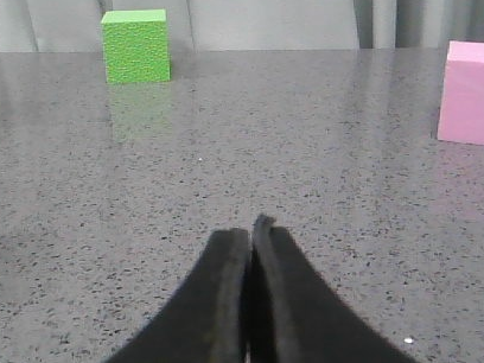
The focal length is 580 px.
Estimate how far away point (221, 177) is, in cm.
36.9
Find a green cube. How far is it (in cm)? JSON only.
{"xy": [135, 42], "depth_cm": 55.2}
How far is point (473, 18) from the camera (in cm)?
72.0
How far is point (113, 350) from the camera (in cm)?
22.7
